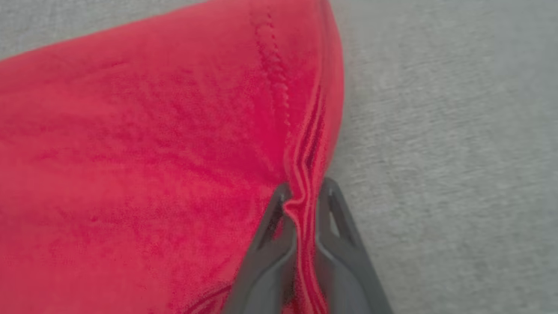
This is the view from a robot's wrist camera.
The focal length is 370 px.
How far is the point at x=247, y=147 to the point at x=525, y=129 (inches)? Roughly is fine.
About 3 inches, straight-line.
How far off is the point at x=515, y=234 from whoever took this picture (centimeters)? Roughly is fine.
10 centimeters from the camera.
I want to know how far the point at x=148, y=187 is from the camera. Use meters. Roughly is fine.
About 0.12 meters.
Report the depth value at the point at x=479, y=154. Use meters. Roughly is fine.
Roughly 0.11 meters.
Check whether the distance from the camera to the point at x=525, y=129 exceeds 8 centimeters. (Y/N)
Y
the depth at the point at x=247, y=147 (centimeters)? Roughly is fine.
It's roughly 11 centimeters from the lens.
